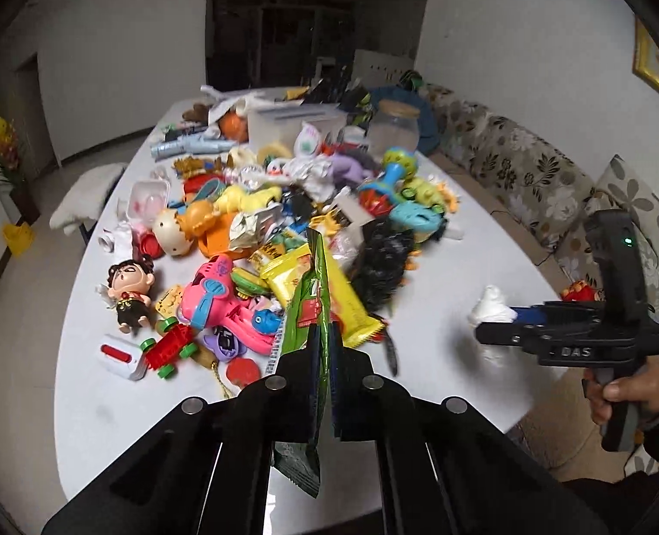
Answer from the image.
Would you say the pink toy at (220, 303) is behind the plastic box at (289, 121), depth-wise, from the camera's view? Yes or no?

no

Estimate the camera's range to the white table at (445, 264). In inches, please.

14.9

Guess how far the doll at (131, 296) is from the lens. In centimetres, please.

23.5

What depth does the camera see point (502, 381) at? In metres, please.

0.253

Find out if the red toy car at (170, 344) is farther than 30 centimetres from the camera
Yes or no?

no

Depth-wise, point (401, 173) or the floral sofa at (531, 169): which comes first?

point (401, 173)

